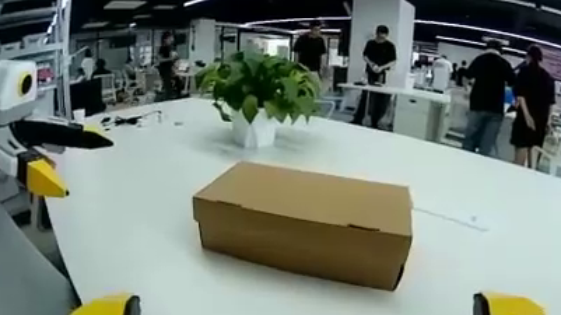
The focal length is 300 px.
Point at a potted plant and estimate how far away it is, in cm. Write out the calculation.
Position in the image: (256, 90)
Endpoints: (236, 54), (284, 120)
Apparent size = √((284 - 236)² + (120 - 54)²) = 82 px
Physical size ≈ 24.0 cm
Depth = focal length × physical size / apparent size = 300 × 24.0 / 82 = 87.8 cm
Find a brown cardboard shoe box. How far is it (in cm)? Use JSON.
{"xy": [330, 227], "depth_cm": 34.8}
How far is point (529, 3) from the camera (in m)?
3.341
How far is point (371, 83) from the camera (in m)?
4.037
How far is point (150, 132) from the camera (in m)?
1.071
